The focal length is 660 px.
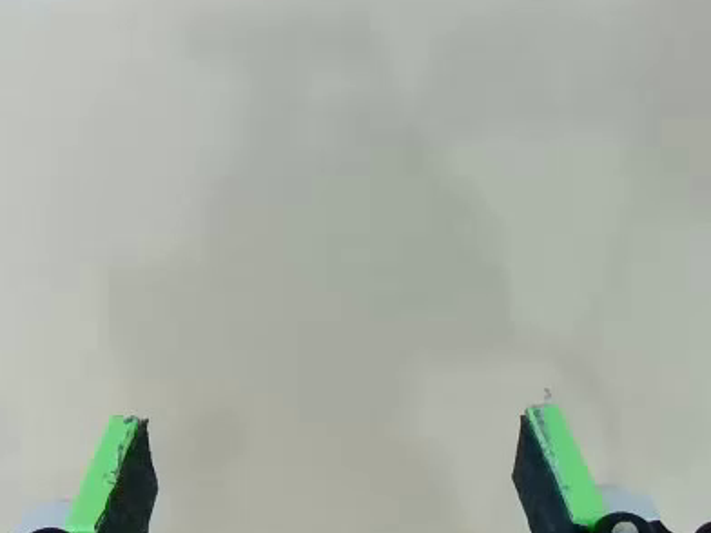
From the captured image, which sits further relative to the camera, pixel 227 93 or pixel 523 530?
pixel 227 93

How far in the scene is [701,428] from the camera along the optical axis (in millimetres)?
240

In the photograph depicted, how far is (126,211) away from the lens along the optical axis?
26.8 cm

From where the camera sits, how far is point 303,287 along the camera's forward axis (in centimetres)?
25.9

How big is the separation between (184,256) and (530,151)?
0.147m

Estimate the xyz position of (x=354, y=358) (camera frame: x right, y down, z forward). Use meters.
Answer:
(0.000, 0.036, 0.255)

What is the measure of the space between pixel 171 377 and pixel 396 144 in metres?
0.132

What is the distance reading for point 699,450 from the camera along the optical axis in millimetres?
239

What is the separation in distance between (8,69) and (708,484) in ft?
1.211

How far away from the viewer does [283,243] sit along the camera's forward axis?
0.261 metres

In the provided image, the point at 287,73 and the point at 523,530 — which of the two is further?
the point at 287,73

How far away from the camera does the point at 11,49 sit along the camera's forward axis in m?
0.280

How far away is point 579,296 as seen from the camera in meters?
0.250

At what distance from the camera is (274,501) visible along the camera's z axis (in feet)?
0.827

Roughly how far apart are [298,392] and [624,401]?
0.130m

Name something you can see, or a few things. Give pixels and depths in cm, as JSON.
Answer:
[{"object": "table", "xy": [360, 127], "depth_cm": 26.3}]

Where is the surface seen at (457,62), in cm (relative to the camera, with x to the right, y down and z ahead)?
(4.3, -8.4, 26.2)
